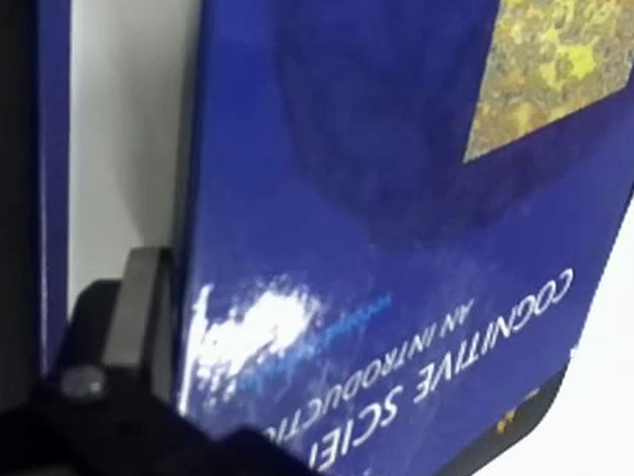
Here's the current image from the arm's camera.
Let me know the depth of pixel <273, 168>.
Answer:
15.6cm
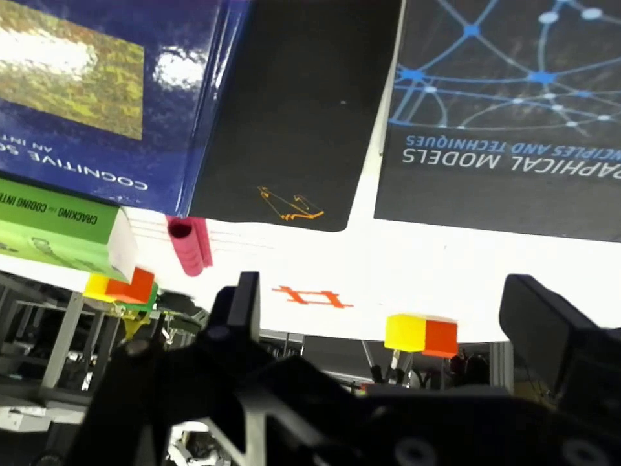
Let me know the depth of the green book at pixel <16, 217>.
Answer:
42.1cm
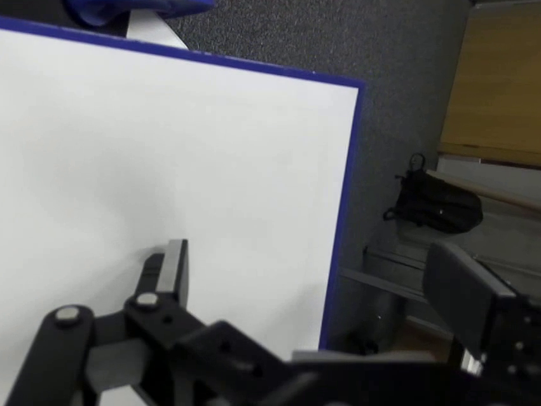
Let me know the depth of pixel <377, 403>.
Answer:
8.2cm
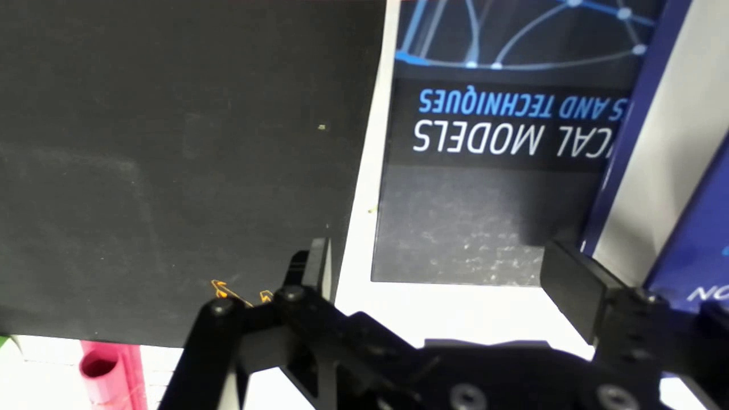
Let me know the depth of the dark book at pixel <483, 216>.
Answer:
14.8cm
